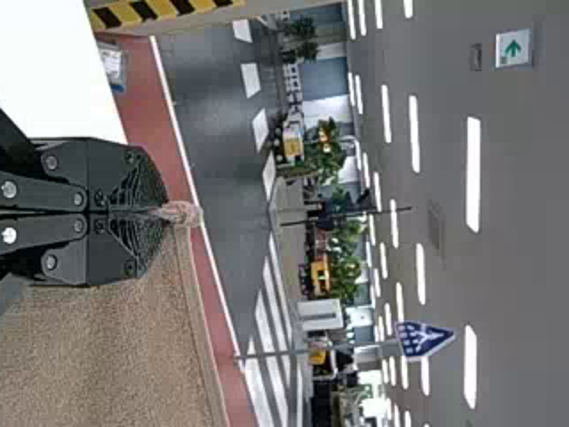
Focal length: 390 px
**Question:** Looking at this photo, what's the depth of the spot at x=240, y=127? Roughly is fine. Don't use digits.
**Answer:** Five hundred sixty-one centimetres.

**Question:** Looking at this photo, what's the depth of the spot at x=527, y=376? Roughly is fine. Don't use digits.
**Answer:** Three hundred fifty-four centimetres.

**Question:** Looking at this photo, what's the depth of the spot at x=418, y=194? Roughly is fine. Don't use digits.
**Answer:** Six hundred sixty-five centimetres.

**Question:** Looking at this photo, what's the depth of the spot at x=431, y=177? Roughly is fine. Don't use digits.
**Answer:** Five hundred seventy-eight centimetres.

